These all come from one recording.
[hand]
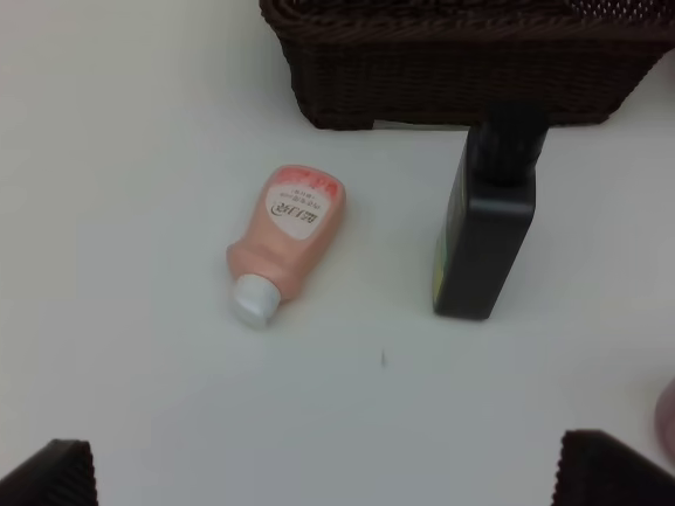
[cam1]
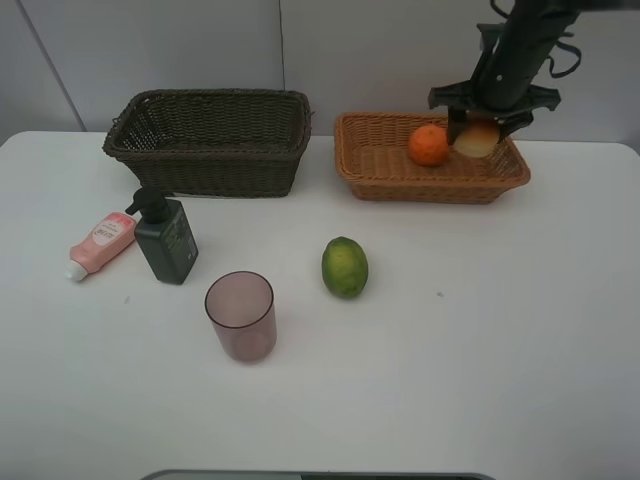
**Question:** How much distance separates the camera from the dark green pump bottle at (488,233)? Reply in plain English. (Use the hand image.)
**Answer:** The dark green pump bottle at (488,233) has a depth from the camera of 358 mm.

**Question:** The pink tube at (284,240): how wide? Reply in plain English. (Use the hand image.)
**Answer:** The width of the pink tube at (284,240) is 48 mm.

